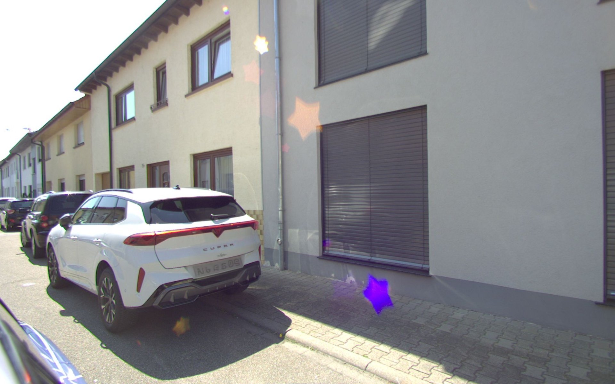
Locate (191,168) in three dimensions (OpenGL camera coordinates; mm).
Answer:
(-2981, 589, -8543)

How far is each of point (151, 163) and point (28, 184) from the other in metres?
27.3

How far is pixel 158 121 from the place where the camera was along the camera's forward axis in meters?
9.86

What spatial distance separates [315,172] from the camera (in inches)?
217

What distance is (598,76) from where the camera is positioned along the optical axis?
3.06 metres

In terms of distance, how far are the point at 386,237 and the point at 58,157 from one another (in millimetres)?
22989

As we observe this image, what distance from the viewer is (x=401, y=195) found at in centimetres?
456

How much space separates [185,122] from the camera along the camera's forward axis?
8.66 m

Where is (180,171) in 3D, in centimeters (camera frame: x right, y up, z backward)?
(-338, 52, -885)

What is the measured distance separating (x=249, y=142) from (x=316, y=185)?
2.03 m

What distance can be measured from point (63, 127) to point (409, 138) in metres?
20.7

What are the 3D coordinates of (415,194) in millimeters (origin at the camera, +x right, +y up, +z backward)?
(1568, -44, -4426)

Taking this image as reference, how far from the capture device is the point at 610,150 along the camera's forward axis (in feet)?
9.94

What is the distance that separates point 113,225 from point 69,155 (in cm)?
1841

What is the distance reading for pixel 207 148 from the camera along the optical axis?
25.9ft

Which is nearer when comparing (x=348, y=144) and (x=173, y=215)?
(x=173, y=215)

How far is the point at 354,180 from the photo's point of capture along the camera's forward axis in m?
5.15

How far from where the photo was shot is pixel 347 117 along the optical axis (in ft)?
16.6

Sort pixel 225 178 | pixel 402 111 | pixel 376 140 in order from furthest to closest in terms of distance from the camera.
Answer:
1. pixel 225 178
2. pixel 376 140
3. pixel 402 111

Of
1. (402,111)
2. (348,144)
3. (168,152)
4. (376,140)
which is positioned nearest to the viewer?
(402,111)

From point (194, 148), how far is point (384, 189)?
5467mm

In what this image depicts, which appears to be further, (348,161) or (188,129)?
(188,129)

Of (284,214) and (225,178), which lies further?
(225,178)
